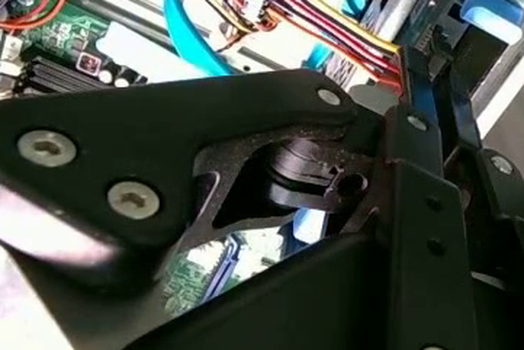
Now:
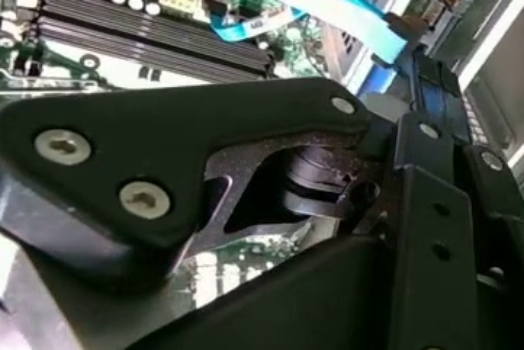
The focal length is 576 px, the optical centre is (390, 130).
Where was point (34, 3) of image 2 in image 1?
[17, 71]
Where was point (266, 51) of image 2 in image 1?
hidden
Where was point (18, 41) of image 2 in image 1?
hidden
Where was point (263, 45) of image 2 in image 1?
hidden
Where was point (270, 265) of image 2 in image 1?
out of view
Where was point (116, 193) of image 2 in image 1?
on the gripper
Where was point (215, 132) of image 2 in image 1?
on the gripper
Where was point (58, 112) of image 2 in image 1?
on the gripper
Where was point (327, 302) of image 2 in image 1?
on the gripper
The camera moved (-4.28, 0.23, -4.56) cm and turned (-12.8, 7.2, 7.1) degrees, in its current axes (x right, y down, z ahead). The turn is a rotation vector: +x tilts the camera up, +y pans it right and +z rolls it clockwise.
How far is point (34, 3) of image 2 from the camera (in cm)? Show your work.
Same point in image 1: (17, 71)
Lens distortion: small
Corrected for the turn = (17, 71) rotated by (12.8, -7.2, -7.1) degrees = (-129, -18)
Shift in x = -129 − 34 = -163 px
Pixels from centre = -129 − 390 = -519 px
Depth = (focal length × move right − pixels from centre × move ahead) ÷ shift = (576 × (-4.28) − (-519) × (-4.56)) ÷ (-163) = (-2465.28 − 2366.64) ÷ (-163) = -4831.92 ÷ (-163) = 29.6 cm
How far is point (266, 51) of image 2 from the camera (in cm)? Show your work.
Same point in image 1: hidden, so can't triangulate
Depth by eye ≈ 36.0 cm
